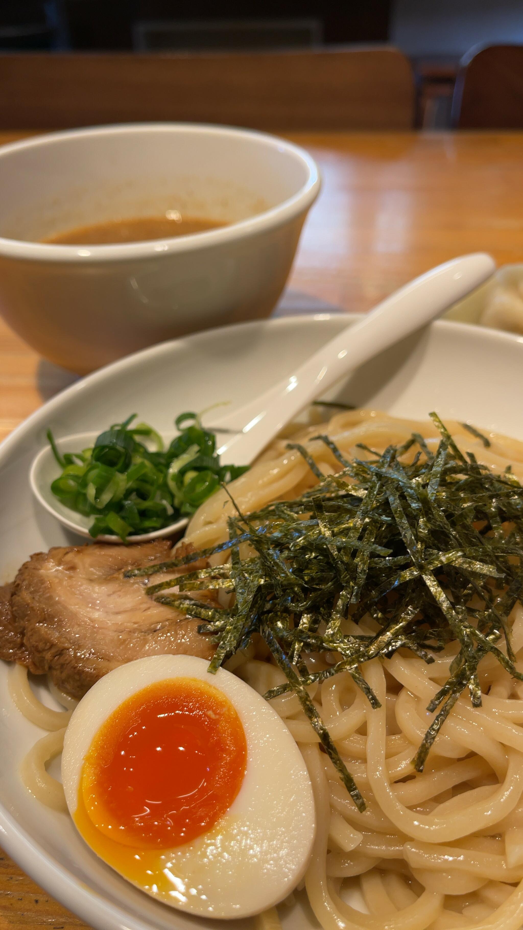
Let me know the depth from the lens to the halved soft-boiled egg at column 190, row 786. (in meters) about 0.159 m
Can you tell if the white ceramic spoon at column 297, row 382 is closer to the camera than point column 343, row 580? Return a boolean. false
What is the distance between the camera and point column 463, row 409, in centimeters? about 24.5 cm
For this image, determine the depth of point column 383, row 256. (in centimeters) about 34.0 cm
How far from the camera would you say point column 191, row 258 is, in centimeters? about 22.7 cm
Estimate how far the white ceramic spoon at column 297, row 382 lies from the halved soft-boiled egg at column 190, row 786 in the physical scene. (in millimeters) about 117 mm
